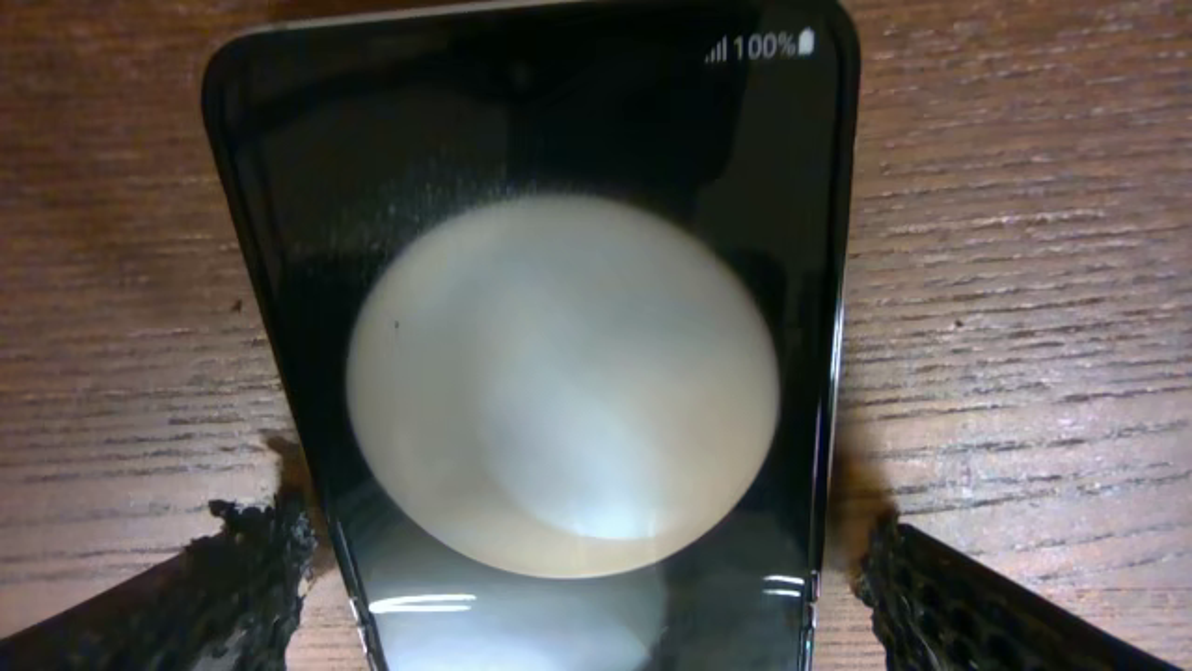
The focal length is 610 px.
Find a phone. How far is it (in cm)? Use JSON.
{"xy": [660, 105], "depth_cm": 6.8}
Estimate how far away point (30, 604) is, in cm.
10.1
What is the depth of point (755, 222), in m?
0.07
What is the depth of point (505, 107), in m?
0.07
